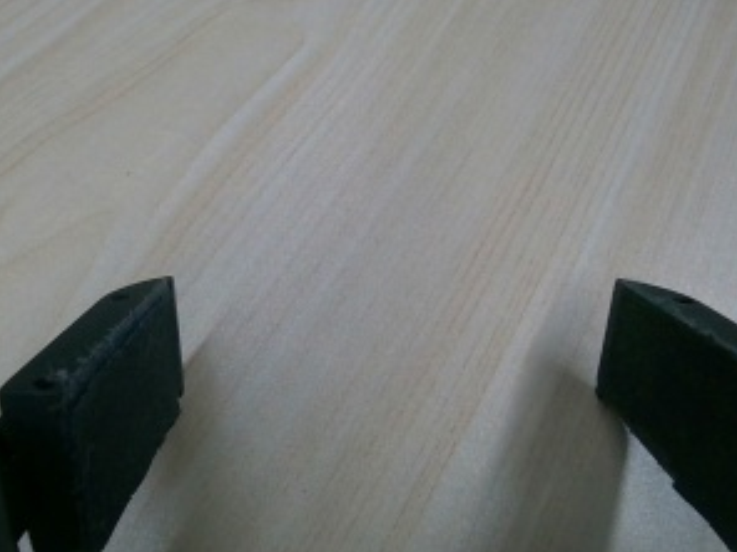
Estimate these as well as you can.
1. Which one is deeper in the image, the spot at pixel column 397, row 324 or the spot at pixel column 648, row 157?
the spot at pixel column 648, row 157
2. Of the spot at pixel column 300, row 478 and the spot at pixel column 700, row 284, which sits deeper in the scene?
the spot at pixel column 700, row 284
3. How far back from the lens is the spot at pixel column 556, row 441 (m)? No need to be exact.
0.10 m
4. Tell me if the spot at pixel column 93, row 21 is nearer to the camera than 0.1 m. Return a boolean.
false
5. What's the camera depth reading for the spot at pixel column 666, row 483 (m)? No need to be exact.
0.10 m
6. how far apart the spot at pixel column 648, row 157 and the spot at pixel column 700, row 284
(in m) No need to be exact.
0.03 m
